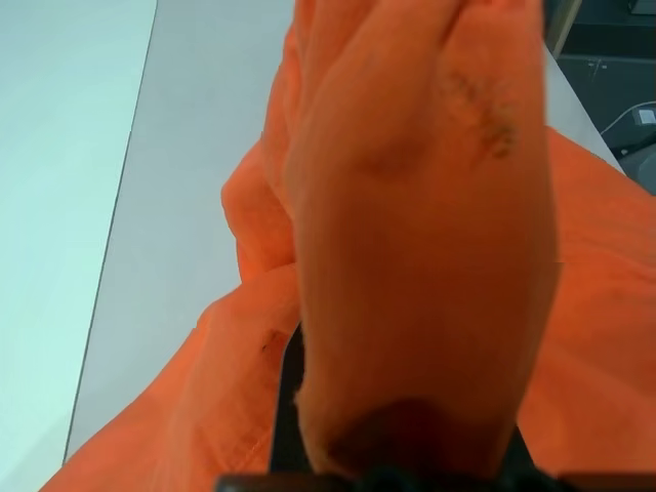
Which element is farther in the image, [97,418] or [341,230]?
[97,418]

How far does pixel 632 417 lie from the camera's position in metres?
0.152

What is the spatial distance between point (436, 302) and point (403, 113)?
3.0 centimetres

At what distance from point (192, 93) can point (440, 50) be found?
1.192ft

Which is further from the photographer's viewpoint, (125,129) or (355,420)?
(125,129)

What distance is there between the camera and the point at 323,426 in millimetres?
68

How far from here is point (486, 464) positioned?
68 mm

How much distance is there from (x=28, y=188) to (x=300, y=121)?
1.197 ft

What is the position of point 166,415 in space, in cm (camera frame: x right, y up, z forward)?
(-7.0, -7.5, 17.5)

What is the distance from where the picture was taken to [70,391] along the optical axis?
0.250 m

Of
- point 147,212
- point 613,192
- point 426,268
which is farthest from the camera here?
point 147,212

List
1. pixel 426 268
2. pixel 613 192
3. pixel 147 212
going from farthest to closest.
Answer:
pixel 147 212 > pixel 613 192 > pixel 426 268

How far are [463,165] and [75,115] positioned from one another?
428mm

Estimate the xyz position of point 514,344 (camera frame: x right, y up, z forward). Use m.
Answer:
(0.030, -0.016, 0.064)

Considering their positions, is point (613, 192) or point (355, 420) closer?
point (355, 420)

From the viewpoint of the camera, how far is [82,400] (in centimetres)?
24.6

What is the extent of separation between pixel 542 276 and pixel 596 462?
0.132 metres

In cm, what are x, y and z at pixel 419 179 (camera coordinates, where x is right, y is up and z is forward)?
(1.5, 1.0, 6.3)

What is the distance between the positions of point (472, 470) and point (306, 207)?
54mm

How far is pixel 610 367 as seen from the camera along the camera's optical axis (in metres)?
0.165

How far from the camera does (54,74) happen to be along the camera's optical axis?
418mm

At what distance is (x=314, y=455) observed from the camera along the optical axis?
69 millimetres

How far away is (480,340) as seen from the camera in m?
0.063
